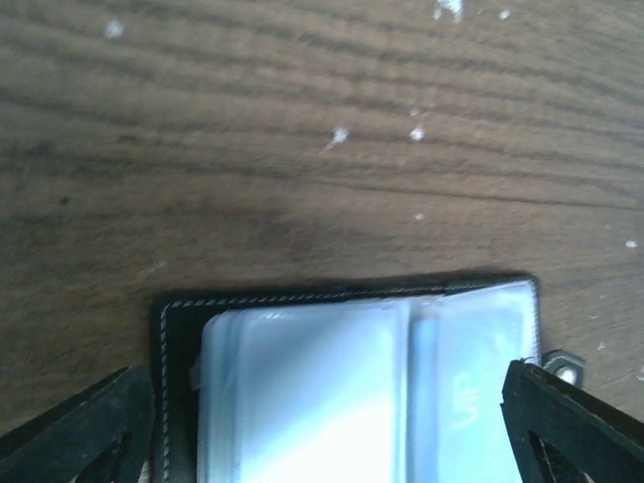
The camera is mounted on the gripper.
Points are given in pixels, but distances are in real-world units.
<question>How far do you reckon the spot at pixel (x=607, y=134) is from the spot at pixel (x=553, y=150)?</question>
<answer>roughly 4.7 centimetres</answer>
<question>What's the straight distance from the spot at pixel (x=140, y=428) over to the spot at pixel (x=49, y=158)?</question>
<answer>roughly 6.7 centimetres</answer>
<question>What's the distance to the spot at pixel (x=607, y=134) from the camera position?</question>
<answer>roughly 20.3 centimetres</answer>
